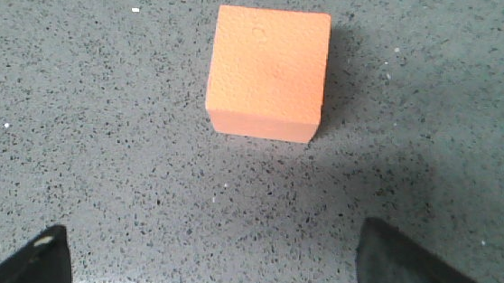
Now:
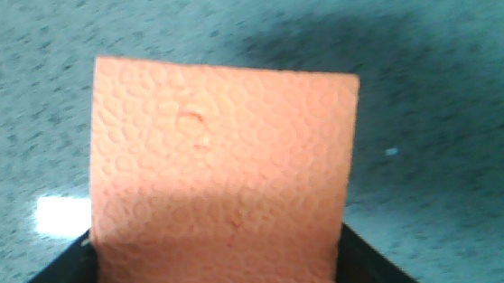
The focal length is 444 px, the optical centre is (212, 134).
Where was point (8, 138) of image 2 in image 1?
out of view
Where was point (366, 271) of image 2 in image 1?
on the gripper
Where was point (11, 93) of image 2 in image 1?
out of view
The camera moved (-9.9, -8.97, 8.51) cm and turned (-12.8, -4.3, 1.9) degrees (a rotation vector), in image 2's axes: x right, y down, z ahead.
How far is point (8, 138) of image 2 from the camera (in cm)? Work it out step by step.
Same point in image 1: out of view, so can't triangulate
Estimated depth: about 23.6 cm
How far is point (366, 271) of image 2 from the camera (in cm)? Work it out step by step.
Same point in image 1: it moves with the camera, so can't triangulate
Estimated depth: about 8.5 cm
